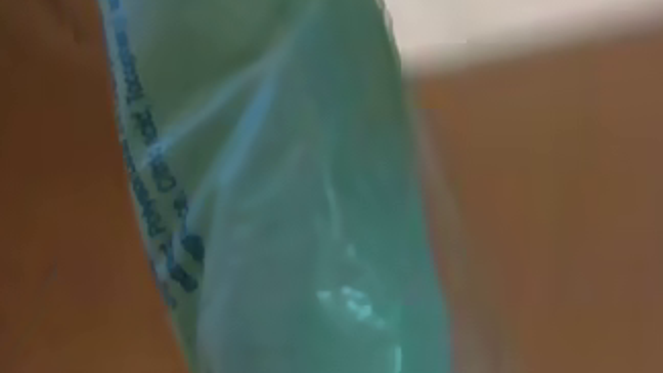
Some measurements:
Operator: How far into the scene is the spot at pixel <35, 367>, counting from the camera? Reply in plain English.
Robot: The distance between the lens and the spot at pixel <35, 367> is 38.0 cm.
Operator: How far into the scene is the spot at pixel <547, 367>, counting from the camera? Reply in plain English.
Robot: The distance between the lens and the spot at pixel <547, 367> is 51.4 cm.
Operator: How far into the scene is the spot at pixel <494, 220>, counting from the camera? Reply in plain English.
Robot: The distance between the lens and the spot at pixel <494, 220> is 56.7 cm.
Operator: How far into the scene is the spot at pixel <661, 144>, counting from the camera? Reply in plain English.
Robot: The distance between the lens and the spot at pixel <661, 144> is 49.9 cm.
